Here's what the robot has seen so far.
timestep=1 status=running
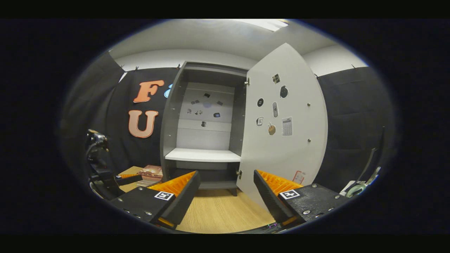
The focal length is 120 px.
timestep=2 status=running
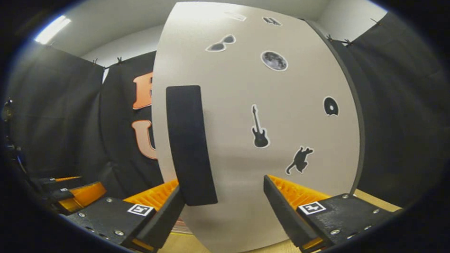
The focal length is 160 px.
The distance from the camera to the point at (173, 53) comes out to 18 cm.
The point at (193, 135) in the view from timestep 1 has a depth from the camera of 78 cm.
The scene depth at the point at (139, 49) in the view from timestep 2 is 116 cm.
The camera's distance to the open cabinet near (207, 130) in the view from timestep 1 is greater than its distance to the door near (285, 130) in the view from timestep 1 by 54 cm.
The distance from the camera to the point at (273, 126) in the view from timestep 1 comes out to 32 cm.
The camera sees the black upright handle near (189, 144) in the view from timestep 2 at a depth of 13 cm.
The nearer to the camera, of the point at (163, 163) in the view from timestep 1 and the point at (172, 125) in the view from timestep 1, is the point at (163, 163) in the view from timestep 1.
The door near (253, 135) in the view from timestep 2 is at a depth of 18 cm.
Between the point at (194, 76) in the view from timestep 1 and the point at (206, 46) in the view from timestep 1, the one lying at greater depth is the point at (206, 46) in the view from timestep 1.
